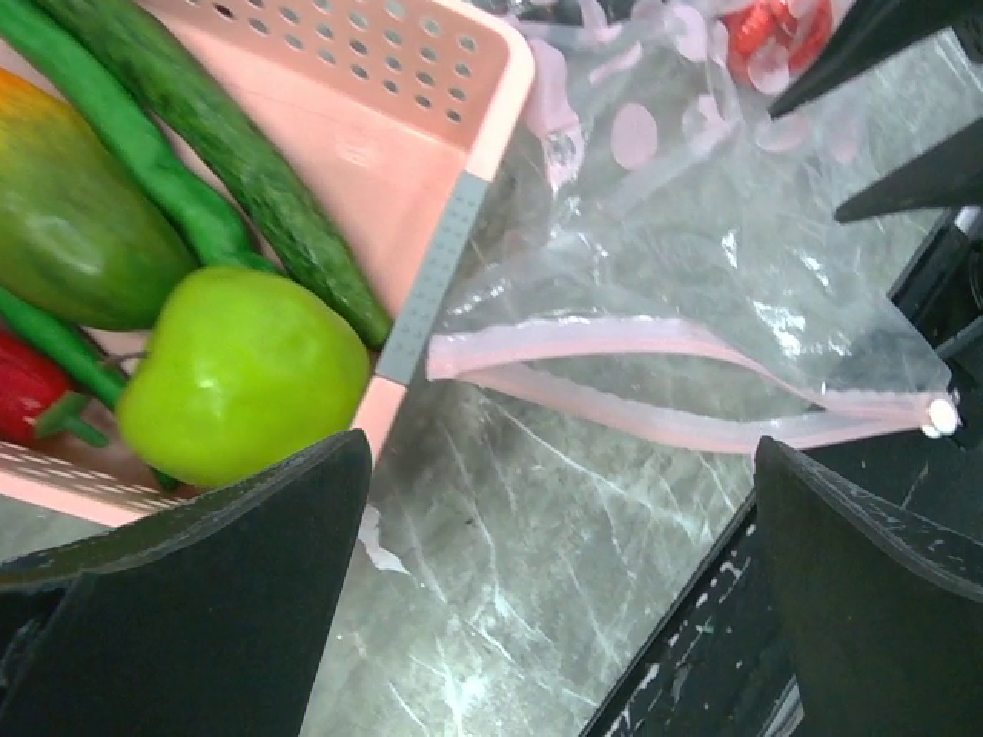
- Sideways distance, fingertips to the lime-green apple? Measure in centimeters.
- 9.9 cm to the left, more or less.
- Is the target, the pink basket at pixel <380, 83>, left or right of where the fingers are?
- Looks like left.
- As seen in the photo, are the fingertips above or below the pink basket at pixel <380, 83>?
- In the photo, the fingertips are below the pink basket at pixel <380, 83>.
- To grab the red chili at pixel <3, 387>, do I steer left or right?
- Easy: left.
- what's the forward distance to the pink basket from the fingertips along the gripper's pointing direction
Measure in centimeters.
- Looks like 20.6 cm.
